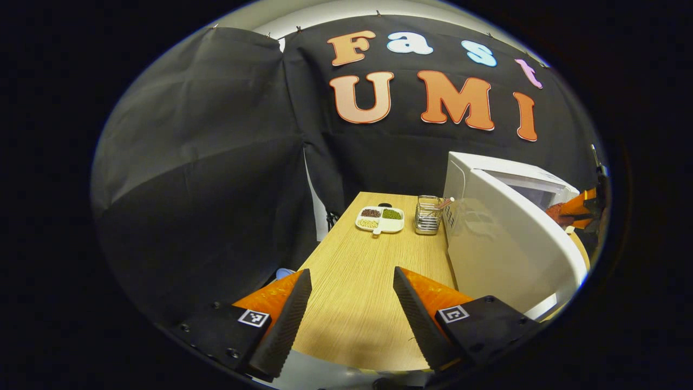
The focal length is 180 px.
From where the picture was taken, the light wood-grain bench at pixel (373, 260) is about 39.1 cm away.
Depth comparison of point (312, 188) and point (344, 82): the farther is point (312, 188).
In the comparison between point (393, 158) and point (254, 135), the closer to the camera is point (254, 135).
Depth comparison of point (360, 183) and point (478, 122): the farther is point (360, 183).
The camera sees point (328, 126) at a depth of 84.1 cm.
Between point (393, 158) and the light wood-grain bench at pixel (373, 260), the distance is 58.1 cm.
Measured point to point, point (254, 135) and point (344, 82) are 50.3 cm apart.
